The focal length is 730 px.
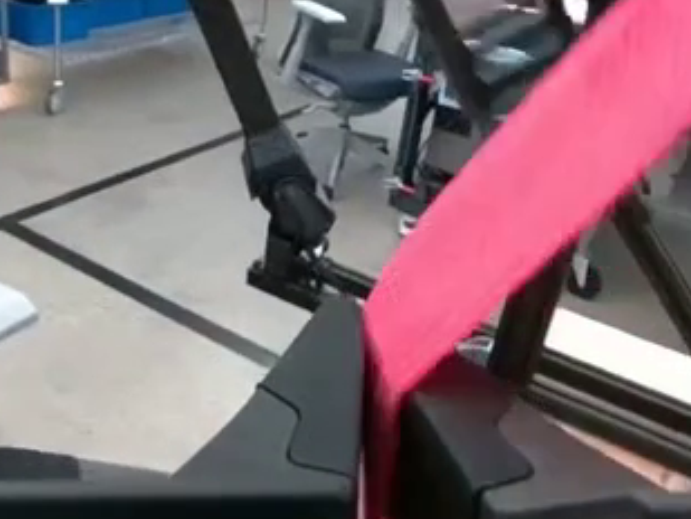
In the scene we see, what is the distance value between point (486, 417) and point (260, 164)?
0.641 metres

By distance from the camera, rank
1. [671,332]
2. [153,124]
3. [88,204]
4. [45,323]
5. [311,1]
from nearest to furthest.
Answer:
[45,323] < [671,332] < [88,204] < [311,1] < [153,124]

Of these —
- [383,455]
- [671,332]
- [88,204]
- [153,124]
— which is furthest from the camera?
[153,124]

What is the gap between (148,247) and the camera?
249.5 cm

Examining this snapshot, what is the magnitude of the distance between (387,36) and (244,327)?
184.4cm

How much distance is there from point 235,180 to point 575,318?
95.49 inches

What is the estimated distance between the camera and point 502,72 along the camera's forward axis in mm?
174

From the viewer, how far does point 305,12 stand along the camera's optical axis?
2774 mm

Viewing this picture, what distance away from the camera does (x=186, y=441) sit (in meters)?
1.749

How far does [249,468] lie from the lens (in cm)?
6.1

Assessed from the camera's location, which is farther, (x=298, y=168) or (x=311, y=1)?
(x=311, y=1)

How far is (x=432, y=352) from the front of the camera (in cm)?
8.4

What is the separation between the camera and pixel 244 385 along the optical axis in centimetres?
195.3

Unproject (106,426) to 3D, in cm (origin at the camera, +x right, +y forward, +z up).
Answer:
(-58.3, 174.8, -40.3)

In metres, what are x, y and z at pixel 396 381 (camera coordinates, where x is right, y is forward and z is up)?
(0.006, 0.085, -0.014)

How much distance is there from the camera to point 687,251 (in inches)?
111.56

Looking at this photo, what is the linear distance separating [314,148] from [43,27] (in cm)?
144.7

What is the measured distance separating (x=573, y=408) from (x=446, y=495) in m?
0.610

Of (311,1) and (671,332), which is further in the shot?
(311,1)

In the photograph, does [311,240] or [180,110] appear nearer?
[311,240]

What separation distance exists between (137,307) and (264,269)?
153.4 cm

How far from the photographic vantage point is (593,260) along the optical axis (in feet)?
8.879

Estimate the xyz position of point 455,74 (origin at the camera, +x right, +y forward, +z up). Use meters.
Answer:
(0.025, 0.168, 0.043)
